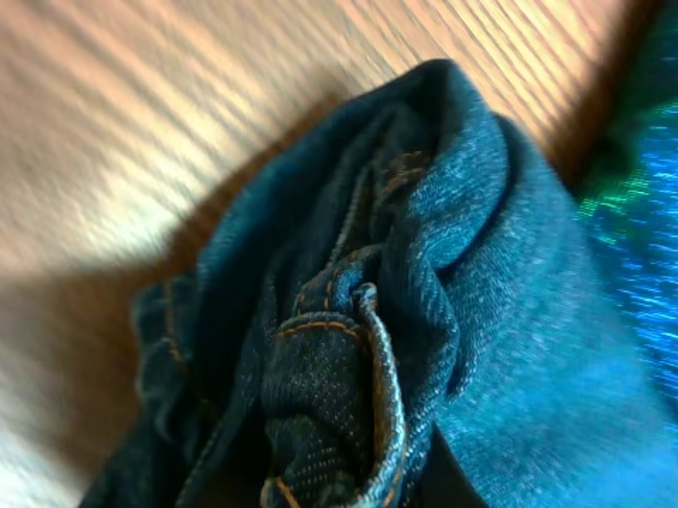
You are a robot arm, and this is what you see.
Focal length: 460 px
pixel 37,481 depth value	11.0 centimeters
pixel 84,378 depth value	11.3 centimeters
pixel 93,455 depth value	11.5 centimeters
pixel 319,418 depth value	7.6 centimeters
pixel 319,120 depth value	13.7 centimeters
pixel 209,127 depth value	12.2 centimeters
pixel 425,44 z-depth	15.2 centimeters
